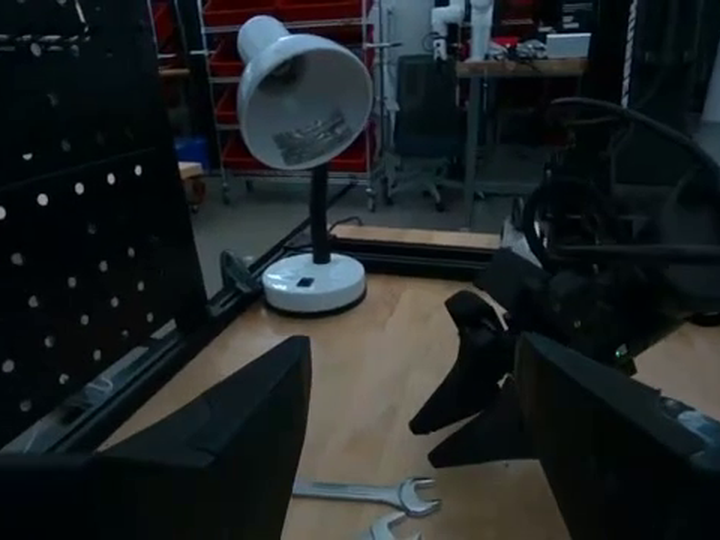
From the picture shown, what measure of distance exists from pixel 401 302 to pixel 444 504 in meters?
0.287

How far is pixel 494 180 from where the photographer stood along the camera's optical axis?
3189 mm

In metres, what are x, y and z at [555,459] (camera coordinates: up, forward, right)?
(-0.035, 0.087, 0.036)

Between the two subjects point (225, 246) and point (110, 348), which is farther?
point (225, 246)

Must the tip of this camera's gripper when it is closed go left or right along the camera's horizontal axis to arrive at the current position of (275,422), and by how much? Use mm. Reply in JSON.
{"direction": "left", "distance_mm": 26}

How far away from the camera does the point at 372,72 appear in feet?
11.042

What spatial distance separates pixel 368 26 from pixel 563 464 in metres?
3.563

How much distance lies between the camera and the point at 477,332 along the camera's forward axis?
0.350 m

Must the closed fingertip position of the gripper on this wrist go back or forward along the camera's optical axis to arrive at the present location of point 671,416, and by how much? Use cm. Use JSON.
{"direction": "back", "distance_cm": 4.2}

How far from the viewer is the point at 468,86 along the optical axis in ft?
8.660

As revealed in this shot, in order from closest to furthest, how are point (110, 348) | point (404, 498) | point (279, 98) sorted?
point (404, 498) → point (110, 348) → point (279, 98)

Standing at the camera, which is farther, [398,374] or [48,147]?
[398,374]

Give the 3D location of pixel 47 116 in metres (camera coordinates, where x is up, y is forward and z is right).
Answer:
(0.108, 0.342, -0.220)

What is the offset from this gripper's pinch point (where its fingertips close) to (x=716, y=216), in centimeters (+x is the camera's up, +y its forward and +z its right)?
(4.7, 13.5, 17.2)

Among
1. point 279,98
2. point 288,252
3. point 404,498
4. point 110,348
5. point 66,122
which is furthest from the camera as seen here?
point 288,252

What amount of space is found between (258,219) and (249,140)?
2.896 meters

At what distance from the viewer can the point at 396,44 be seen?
3.378 meters

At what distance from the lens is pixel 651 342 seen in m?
0.300

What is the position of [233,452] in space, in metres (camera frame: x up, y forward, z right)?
(-0.023, 0.062, -0.016)

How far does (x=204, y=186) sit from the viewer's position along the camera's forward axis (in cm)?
373.7

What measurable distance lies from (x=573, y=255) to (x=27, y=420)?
0.377 m

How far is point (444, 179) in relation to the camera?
3532 millimetres

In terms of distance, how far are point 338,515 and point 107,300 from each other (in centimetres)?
25.3

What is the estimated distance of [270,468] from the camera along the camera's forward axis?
0.078 meters

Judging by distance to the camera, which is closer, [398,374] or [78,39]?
[78,39]

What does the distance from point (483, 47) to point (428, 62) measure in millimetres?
1117

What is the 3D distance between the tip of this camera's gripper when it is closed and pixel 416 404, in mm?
315
